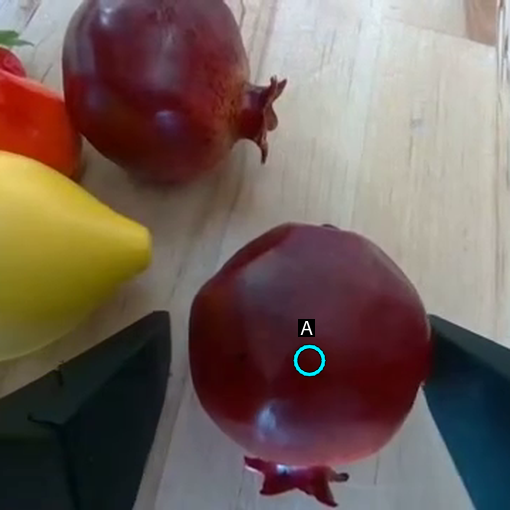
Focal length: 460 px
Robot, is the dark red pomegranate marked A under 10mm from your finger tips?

Nope.

